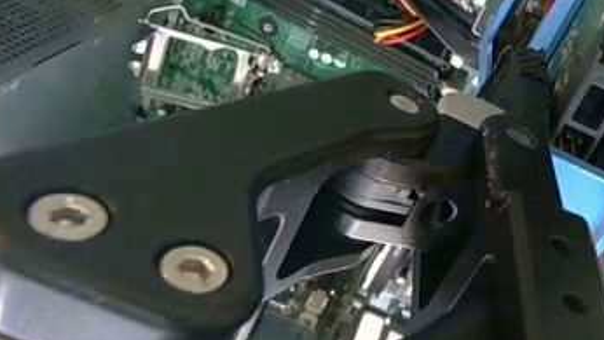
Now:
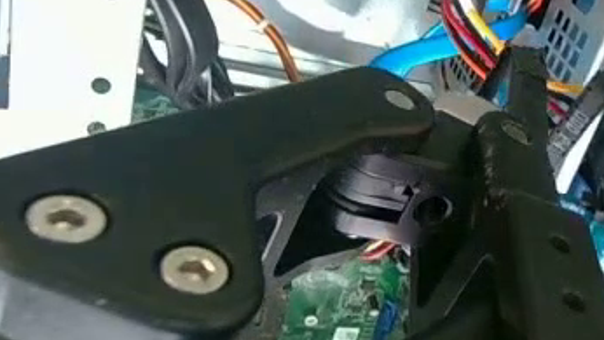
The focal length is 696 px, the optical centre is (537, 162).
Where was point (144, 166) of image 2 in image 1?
on the gripper
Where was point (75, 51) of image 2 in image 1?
out of view
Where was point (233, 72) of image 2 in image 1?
out of view
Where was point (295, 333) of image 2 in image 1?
hidden
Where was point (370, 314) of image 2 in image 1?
hidden
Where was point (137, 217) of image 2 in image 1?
on the gripper
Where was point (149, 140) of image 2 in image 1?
on the gripper
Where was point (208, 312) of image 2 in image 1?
on the gripper
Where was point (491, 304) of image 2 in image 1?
on the gripper
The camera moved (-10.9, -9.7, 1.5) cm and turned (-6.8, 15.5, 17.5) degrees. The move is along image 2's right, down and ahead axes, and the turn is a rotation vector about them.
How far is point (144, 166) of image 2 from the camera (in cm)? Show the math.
Match in image 1: it moves with the camera, so can't triangulate
Depth by eye ≈ 7.3 cm
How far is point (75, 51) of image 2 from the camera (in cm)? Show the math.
Match in image 1: out of view, so can't triangulate
Depth by eye ≈ 13.2 cm
